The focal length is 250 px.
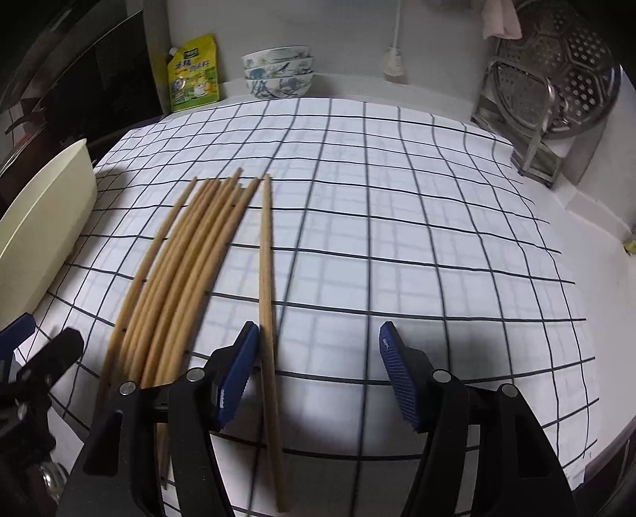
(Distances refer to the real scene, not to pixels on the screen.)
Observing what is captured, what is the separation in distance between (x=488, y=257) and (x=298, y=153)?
202mm

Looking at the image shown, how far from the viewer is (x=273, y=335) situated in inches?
4.89

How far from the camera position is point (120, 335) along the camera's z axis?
0.379ft

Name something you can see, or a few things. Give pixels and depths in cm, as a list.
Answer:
- checked cloth [417,223]: 17.4 cm

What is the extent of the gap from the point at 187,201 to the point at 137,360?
0.142 metres

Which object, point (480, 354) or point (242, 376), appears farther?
point (480, 354)

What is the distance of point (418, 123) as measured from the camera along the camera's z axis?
262mm

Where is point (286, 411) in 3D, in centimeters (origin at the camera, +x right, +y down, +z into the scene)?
(-1.5, 6.6, 10.1)

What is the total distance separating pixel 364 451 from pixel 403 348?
53 mm

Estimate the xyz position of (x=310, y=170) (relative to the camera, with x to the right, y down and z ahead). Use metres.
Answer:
(-0.008, -0.092, 0.211)

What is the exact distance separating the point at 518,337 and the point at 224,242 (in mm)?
212

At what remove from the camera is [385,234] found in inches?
6.53

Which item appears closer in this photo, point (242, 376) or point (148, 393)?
point (148, 393)

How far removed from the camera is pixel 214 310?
0.132 metres

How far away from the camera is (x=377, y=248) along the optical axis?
159 millimetres

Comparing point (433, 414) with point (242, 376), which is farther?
point (242, 376)

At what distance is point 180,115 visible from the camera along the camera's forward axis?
1.219ft

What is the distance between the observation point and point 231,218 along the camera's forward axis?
17.2 cm
